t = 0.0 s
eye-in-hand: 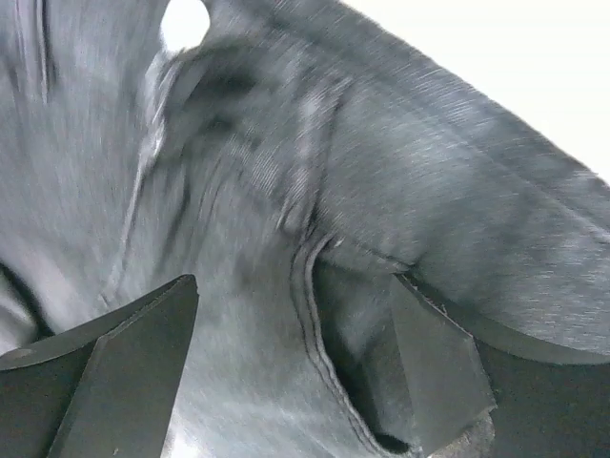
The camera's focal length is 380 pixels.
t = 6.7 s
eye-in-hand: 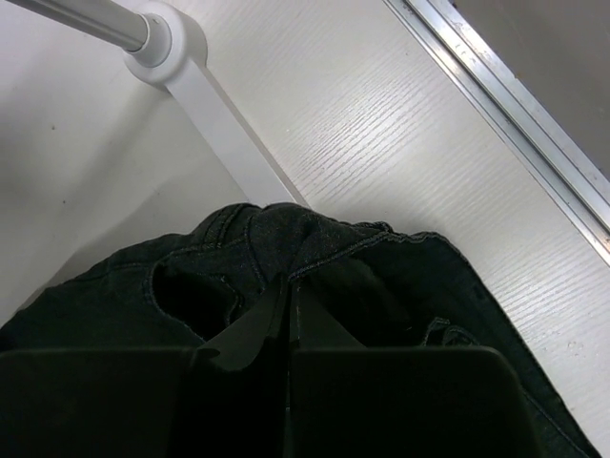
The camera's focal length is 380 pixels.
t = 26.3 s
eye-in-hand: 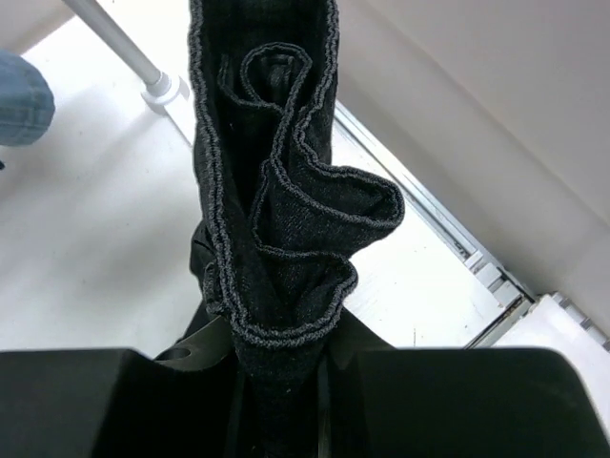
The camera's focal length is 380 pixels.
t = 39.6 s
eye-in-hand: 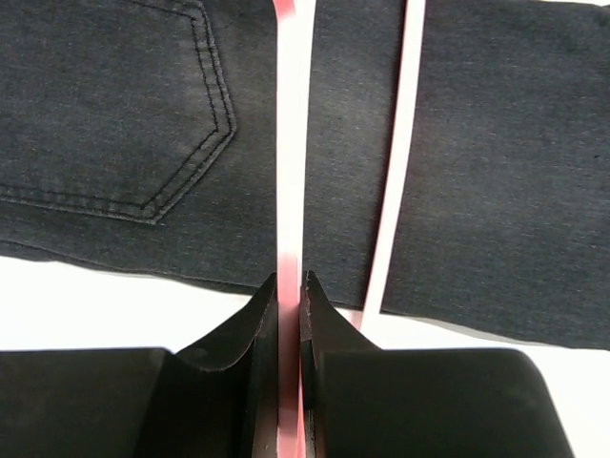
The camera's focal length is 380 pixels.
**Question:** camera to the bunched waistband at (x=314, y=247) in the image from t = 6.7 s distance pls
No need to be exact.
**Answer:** 6 inches

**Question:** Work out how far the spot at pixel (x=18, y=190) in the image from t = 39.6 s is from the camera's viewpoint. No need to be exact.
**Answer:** 7 inches

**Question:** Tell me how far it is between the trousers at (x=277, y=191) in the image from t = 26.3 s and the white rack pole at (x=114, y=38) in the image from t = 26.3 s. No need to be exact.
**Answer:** 16 inches

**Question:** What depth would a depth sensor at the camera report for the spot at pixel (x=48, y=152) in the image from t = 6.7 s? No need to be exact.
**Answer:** 13 inches

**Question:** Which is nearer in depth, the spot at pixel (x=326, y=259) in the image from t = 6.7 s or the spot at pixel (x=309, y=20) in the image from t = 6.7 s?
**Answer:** The spot at pixel (x=326, y=259) in the image from t = 6.7 s

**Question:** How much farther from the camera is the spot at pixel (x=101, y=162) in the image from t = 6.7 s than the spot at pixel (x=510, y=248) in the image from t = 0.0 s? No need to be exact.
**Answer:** 8 inches

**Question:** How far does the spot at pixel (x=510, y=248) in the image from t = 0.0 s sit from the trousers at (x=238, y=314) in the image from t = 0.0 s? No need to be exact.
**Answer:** 4 inches

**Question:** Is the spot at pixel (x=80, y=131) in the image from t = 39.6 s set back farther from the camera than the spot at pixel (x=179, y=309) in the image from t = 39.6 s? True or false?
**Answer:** False

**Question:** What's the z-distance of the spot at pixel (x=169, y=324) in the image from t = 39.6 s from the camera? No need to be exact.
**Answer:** 8 inches

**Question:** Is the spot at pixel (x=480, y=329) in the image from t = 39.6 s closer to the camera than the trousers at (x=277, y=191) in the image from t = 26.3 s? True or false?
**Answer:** False

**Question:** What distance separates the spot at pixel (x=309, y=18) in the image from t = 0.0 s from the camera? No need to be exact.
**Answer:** 4 inches

